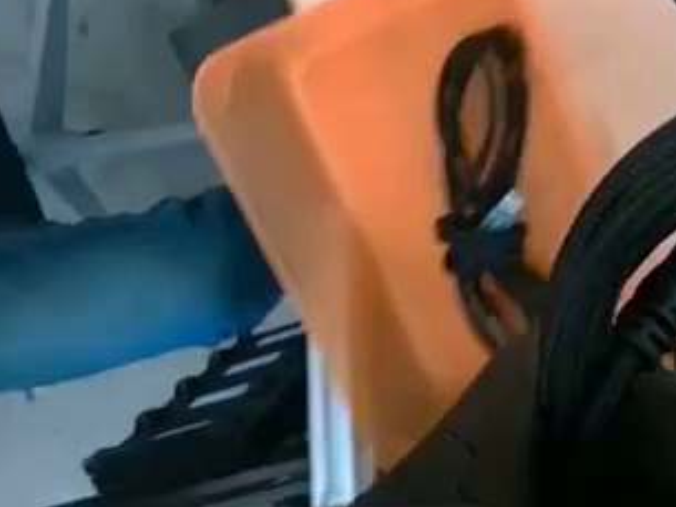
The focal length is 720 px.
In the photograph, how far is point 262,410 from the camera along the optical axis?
1.390 feet

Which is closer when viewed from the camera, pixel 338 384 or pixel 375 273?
pixel 338 384

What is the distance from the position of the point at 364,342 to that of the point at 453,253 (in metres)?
0.06

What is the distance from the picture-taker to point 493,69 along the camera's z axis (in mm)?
280

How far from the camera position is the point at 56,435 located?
1498mm

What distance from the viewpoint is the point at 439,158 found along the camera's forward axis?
0.31 meters

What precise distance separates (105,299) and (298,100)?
0.38m

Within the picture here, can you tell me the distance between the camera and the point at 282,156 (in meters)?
0.31

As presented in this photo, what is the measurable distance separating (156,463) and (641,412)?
0.40 m

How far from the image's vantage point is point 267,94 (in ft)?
1.02

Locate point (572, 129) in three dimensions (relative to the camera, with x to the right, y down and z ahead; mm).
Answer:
(96, -51, 282)

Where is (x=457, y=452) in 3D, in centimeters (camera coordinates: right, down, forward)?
(1.1, 1.9, 6.8)

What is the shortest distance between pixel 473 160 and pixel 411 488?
239 millimetres

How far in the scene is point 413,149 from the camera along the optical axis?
316 mm

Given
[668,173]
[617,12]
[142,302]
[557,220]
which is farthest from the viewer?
[142,302]

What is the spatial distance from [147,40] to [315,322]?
3.490 ft

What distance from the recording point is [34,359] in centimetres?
68.0

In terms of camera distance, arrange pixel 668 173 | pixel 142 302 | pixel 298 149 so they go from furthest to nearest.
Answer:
pixel 142 302 > pixel 298 149 > pixel 668 173

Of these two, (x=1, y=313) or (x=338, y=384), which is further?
(x=1, y=313)

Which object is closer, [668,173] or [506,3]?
[668,173]

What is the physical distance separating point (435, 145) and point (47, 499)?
149.5 cm

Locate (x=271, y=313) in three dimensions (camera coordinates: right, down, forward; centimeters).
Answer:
(-5.5, 5.2, 66.0)

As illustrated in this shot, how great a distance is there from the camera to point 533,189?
0.30 meters
